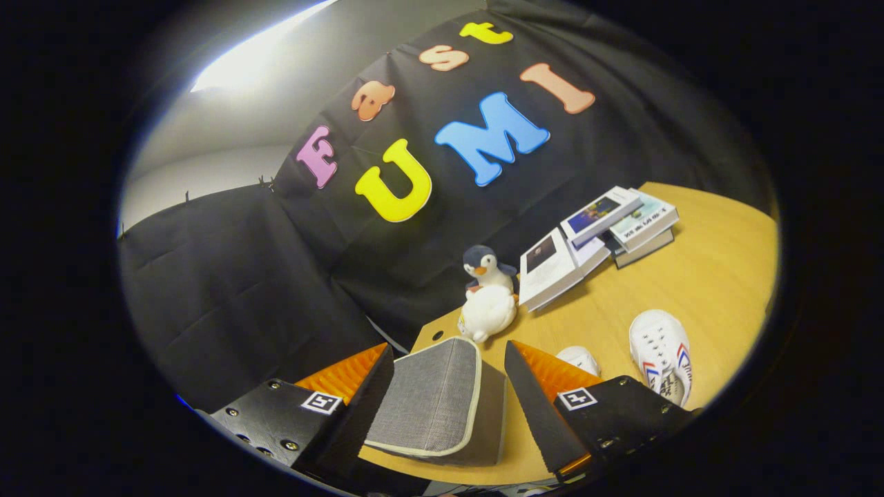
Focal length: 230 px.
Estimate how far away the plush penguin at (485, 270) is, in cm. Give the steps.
True size ≈ 15.5 cm
Endpoints: (464, 268), (515, 274)
Size in the image = sqrt((515 - 464)^2 + (274 - 268)^2) = 51 px
Depth = focal length * true size / size in the image = 230 * 15.5 / 51 = 69.9 cm
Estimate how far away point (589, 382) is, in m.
0.079
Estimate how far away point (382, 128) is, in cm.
80.3
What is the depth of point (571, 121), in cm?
60.2
